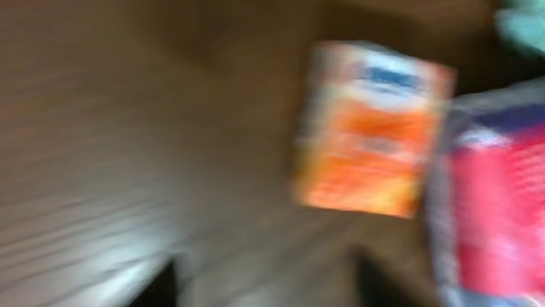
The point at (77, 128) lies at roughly 6.2 inches from the camera.
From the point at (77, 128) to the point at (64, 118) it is 0.3 inches.
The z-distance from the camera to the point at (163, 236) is 7.1 inches.
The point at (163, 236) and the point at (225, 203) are 1.5 inches apart.
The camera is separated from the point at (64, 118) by 6.1 inches.
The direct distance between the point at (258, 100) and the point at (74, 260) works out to 5.0 inches.
